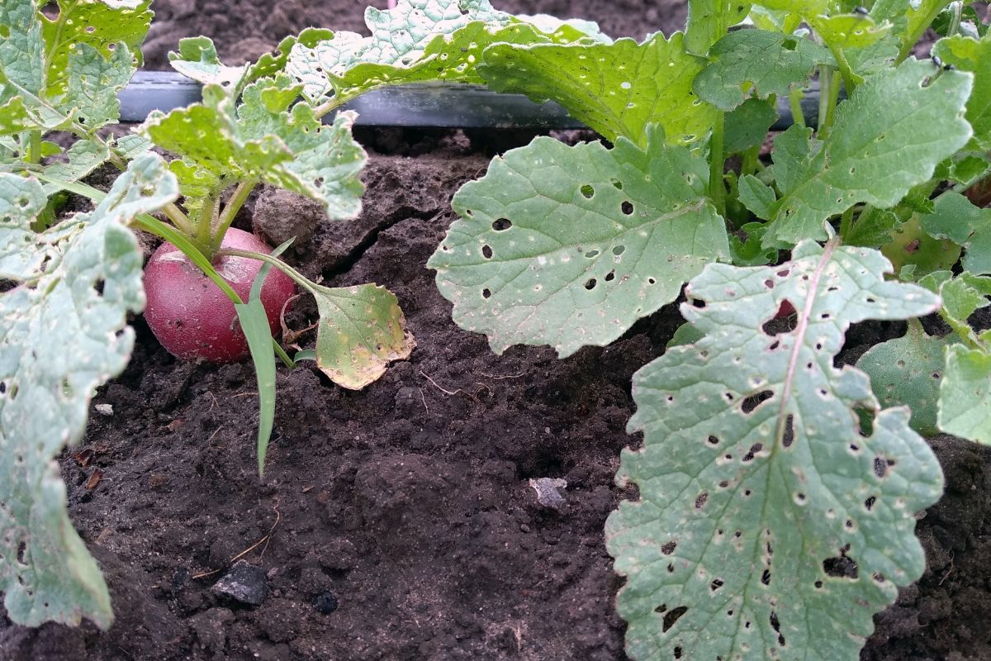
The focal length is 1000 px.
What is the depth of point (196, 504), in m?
0.205
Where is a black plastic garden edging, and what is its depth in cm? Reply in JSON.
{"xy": [405, 106], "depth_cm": 27.8}
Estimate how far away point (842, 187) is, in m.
0.195
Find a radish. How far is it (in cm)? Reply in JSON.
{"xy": [206, 303], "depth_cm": 22.1}
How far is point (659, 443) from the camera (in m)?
0.175
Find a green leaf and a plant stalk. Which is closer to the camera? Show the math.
Green leaf: at (576, 242), depth ≈ 20.2 cm
Plant stalk: at (718, 164), depth ≈ 22.7 cm
Compare the depths: 20.2 < 22.7
Answer: green leaf
